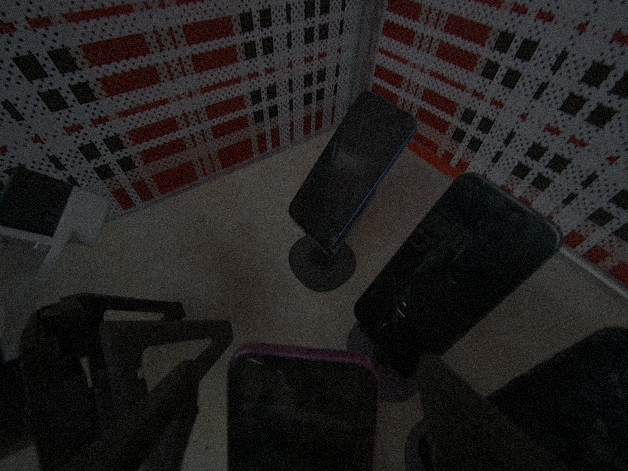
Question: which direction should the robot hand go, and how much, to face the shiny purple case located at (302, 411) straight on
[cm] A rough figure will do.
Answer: 0 cm to the left / 4 cm down

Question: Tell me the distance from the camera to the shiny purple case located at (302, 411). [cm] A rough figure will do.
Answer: approximately 12 cm

